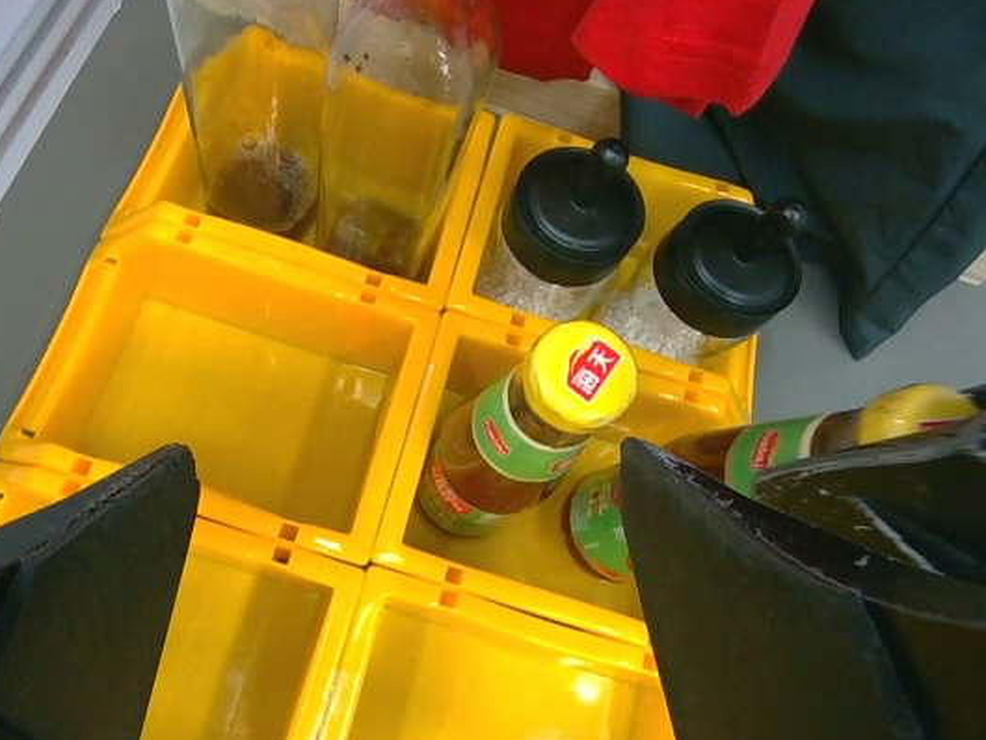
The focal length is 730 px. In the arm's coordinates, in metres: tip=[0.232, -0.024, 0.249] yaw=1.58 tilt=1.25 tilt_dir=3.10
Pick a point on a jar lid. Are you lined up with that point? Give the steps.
Jar lid: at (573, 216)
Going straight down, the gripper lands at: (348, 553)
Gap right in the picture ≈ 0.092 m
Gap up in the picture ≈ 0.144 m
Picture right, in the arm's axes = (cos(yaw), sin(yaw)) = (cos(1.58), sin(1.58)) = (-0.009, 1.000)
Picture up, in the arm's axes = (-sin(yaw), cos(yaw)) = (-1.000, -0.009)
Move = gap right × picture right + gap up × picture up = 0.092 × (-0.009, 1.000) + 0.144 × (-1.000, -0.009) = (-0.145, 0.091) m
Target = tip + move = (0.232, -0.024) + (-0.145, 0.091) = (0.087, 0.067) m
Distance to move = √((-0.145)² + 0.091²) = 0.171 m
Lined up (within 0.02 m)? 0.171 ≥ 0.02, so no
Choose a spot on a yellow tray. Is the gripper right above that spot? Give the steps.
Yellow tray: at (235, 354)
Going straight down, the gripper lands at: (348, 553)
Gap right in the picture ≈ -0.061 m
Gap up in the picture ≈ 0.114 m
Picture right, in the arm's axes = (cos(yaw), sin(yaw)) = (cos(1.58), sin(1.58)) = (-0.009, 1.000)
Picture up, in the arm's axes = (-sin(yaw), cos(yaw)) = (-1.000, -0.009)
Move = gap right × picture right + gap up × picture up = -0.061 × (-0.009, 1.000) + 0.114 × (-1.000, -0.009) = (-0.113, -0.062) m
Target = tip + move = (0.232, -0.024) + (-0.113, -0.062) = (0.119, -0.086) m
Distance to move = √((-0.113)² + (-0.062)²) = 0.129 m
Lined up (within 0.02 m)? 0.129 ≥ 0.02, so no
